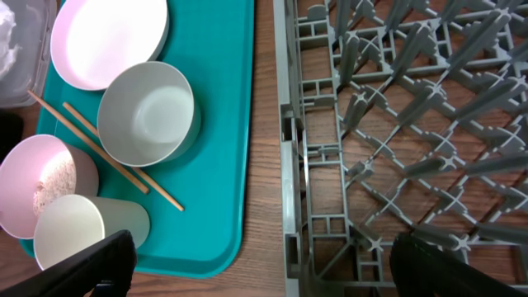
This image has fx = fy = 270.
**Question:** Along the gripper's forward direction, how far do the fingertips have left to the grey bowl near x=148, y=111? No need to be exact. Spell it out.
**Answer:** Twenty-five centimetres

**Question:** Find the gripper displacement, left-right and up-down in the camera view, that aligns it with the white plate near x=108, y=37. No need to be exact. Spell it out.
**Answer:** Twenty-two centimetres to the left and six centimetres up

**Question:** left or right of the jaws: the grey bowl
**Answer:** Left

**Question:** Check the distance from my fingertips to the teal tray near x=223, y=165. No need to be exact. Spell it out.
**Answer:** Twenty-two centimetres

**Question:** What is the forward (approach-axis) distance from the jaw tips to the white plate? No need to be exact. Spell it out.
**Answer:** Thirty-four centimetres

